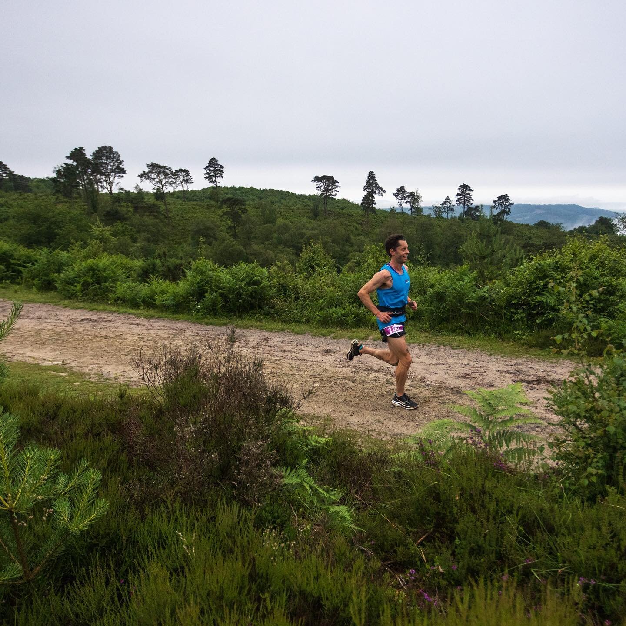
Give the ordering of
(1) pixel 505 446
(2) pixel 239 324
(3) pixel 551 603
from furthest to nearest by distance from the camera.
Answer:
(2) pixel 239 324, (1) pixel 505 446, (3) pixel 551 603

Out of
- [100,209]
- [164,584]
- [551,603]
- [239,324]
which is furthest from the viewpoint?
[100,209]

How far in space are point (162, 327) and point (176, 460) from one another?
27.2ft

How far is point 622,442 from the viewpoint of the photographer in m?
2.54

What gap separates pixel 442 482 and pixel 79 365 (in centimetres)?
665

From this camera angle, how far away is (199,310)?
471 inches

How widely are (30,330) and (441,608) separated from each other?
1104 centimetres

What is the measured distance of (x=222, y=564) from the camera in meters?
2.01

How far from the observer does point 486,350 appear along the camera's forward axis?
820 cm

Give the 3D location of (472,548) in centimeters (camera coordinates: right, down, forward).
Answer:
(89, 131, 233)

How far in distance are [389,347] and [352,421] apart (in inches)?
48.9

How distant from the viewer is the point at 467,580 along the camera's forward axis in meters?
2.16

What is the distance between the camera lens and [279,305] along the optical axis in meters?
11.4

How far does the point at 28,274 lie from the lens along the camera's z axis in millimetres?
17172

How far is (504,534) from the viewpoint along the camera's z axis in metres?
2.33

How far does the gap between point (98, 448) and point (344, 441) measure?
220cm

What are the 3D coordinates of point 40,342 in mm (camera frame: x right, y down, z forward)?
(-5783, 632, 8914)

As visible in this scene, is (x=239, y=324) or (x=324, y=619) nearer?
(x=324, y=619)

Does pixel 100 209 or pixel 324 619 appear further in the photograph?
pixel 100 209

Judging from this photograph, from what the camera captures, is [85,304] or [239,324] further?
[85,304]

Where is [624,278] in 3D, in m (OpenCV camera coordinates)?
(6.23, -0.69, 8.38)

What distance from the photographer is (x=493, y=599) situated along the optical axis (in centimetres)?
178

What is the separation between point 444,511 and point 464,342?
6523mm
